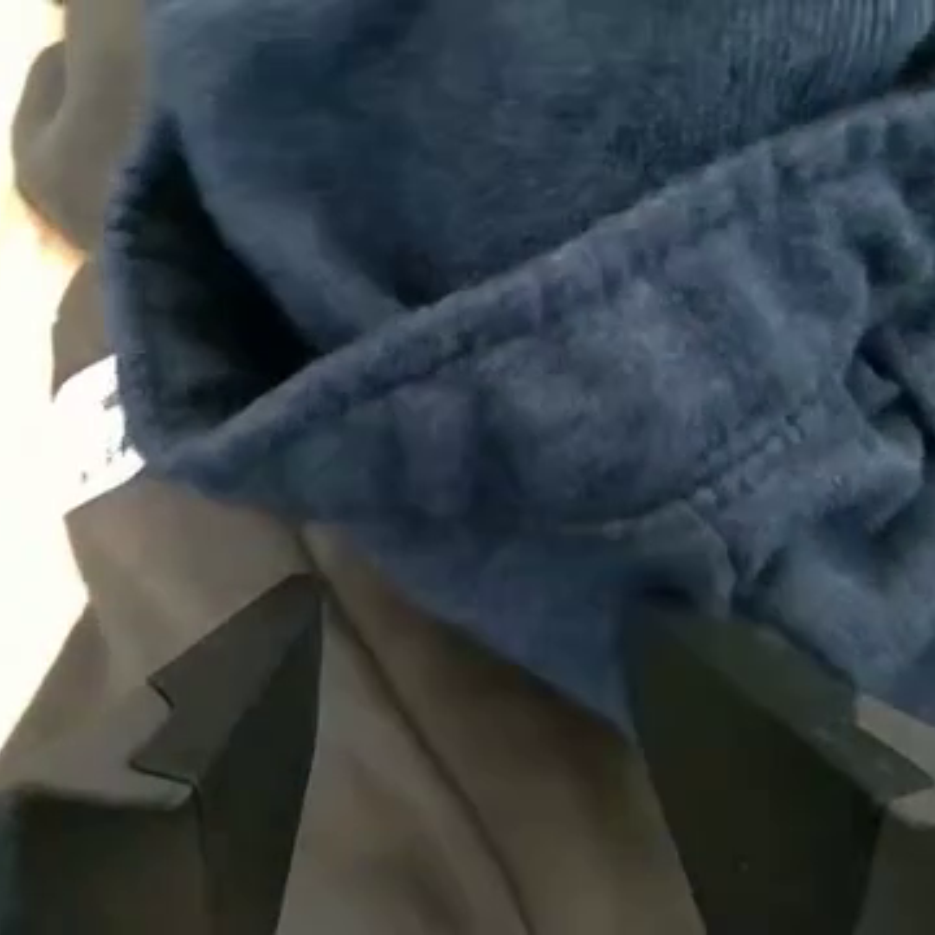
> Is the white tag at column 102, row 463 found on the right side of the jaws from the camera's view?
No.
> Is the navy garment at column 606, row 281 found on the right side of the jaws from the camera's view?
Yes.
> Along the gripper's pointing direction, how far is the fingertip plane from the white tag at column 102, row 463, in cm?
6.2 centimetres ahead.
